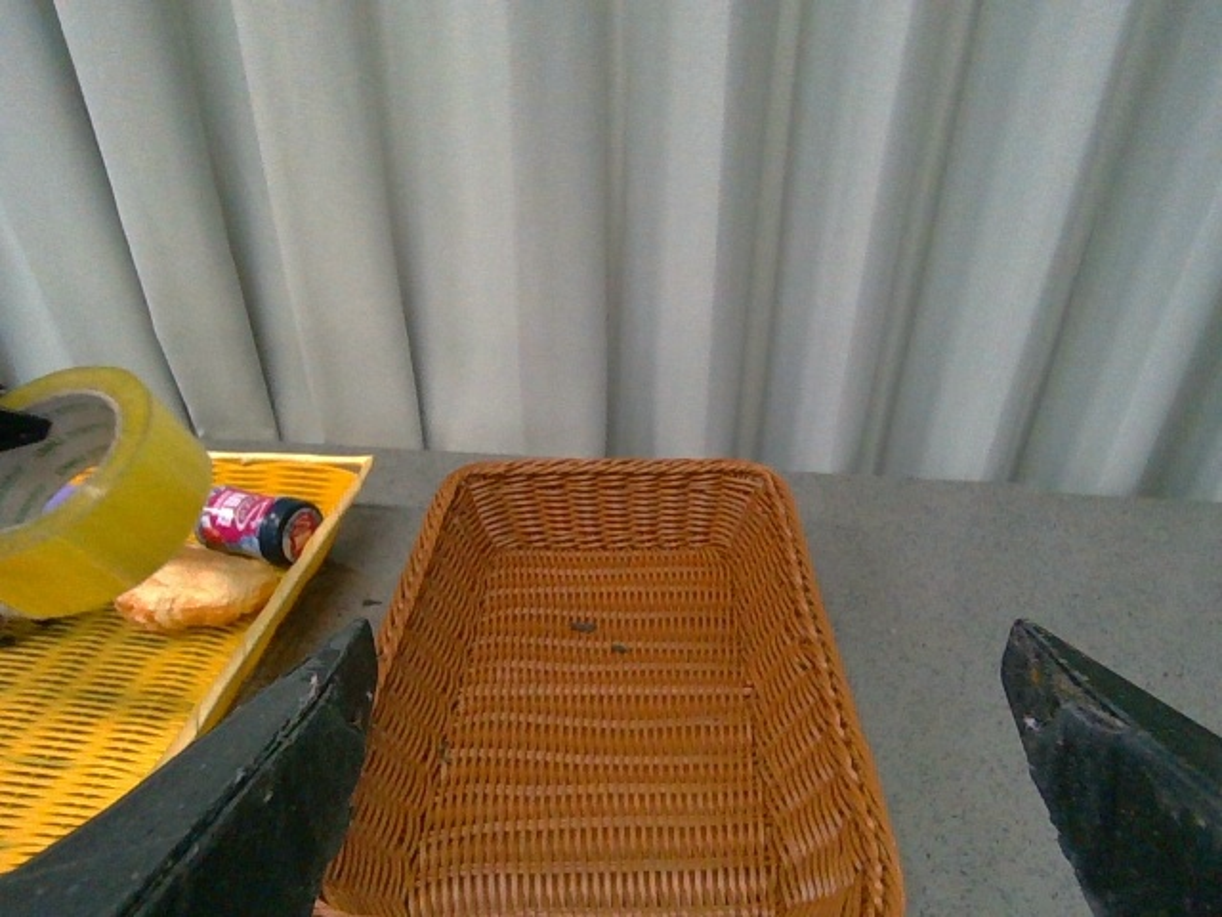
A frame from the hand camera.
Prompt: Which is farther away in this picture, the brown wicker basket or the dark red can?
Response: The dark red can

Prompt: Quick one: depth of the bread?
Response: 0.471 m

